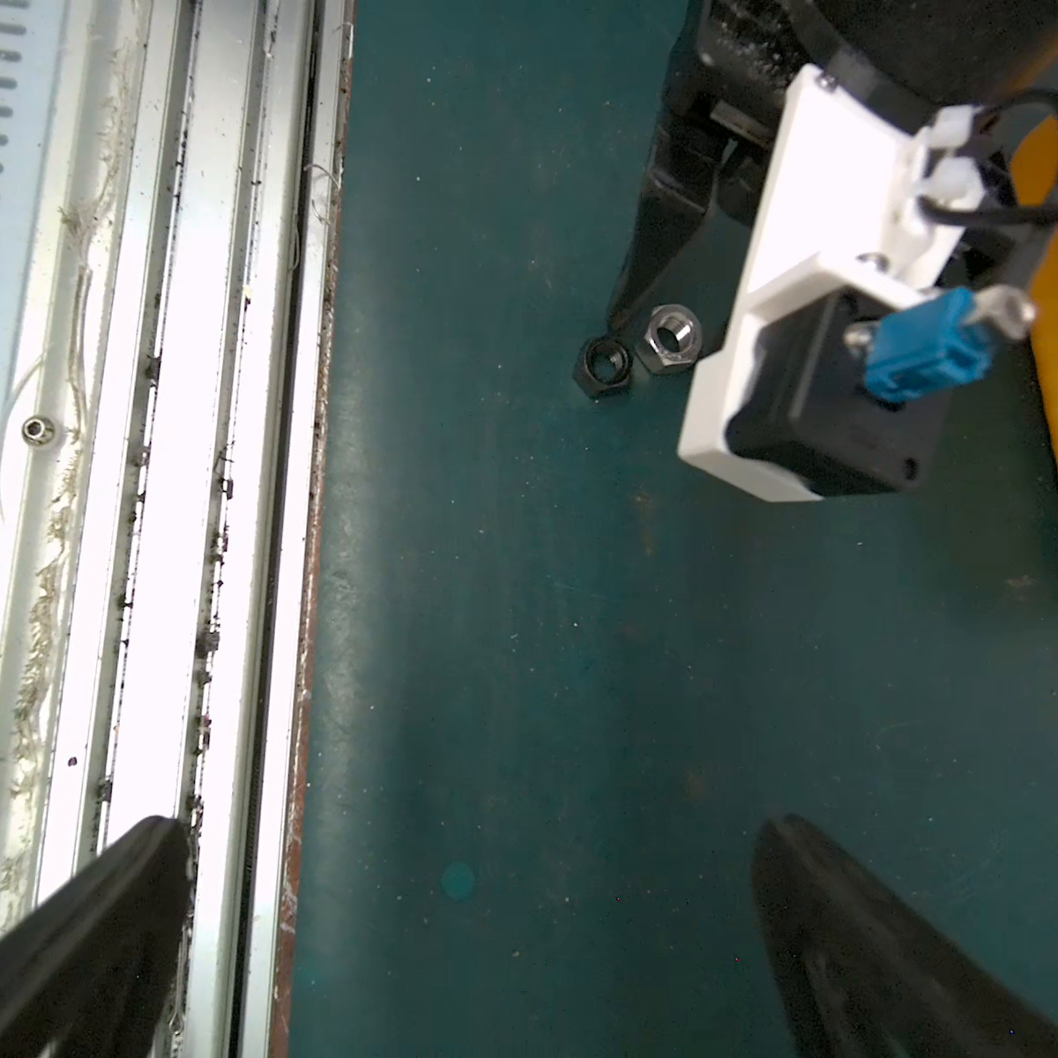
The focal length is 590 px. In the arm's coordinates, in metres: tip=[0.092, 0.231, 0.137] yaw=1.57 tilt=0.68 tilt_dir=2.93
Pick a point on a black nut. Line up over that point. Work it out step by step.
Black nut: pixel (605, 361)
Where the gripper would land: (407, 735)
Gap right in the image ≈ 0.080 m
Gap up in the image ≈ 0.141 m
Image right, in the arm's axes = (cos(yaw), sin(yaw)) = (cos(1.57), sin(1.57)) = (0.001, 1.000)
Image up, in the arm's axes = (-sin(yaw), cos(yaw)) = (-1.000, 0.001)
Move = gap right × image right + gap up × image up = 0.080 × (0.001, 1.000) + 0.141 × (-1.000, 0.001) = (-0.141, 0.080) m
Target = tip + move = (0.092, 0.231) + (-0.141, 0.080) = (-0.049, 0.311) m
Distance to move = √((-0.141)² + 0.080²) = 0.162 m
Lined up before moving (within 0.02 m)? 0.162 ≥ 0.02, so no
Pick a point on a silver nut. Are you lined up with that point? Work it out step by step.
Silver nut: pixel (669, 346)
Where the gripper would land: (407, 735)
Gap right in the image ≈ 0.109 m
Gap up in the image ≈ 0.149 m
Image right, in the arm's axes = (cos(yaw), sin(yaw)) = (cos(1.57), sin(1.57)) = (0.001, 1.000)
Image up, in the arm's axes = (-sin(yaw), cos(yaw)) = (-1.000, 0.001)
Move = gap right × image right + gap up × image up = 0.109 × (0.001, 1.000) + 0.149 × (-1.000, 0.001) = (-0.149, 0.109) m
Target = tip + move = (0.092, 0.231) + (-0.149, 0.109) = (-0.057, 0.340) m
Distance to move = √((-0.149)² + 0.109²) = 0.185 m
Lined up (within 0.02 m)? 0.185 ≥ 0.02, so no
